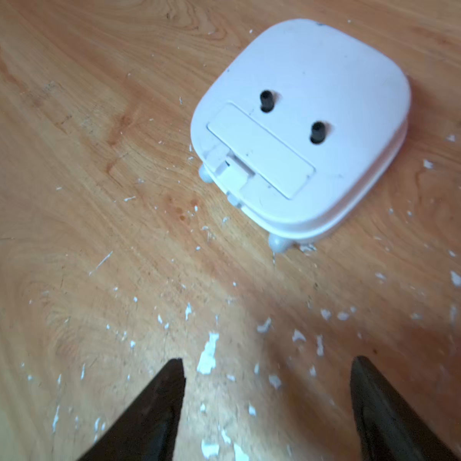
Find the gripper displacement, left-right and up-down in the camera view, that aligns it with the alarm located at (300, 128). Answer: right: 0.014 metres, then up: 0.072 metres
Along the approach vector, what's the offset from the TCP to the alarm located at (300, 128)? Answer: approx. 0.062 metres
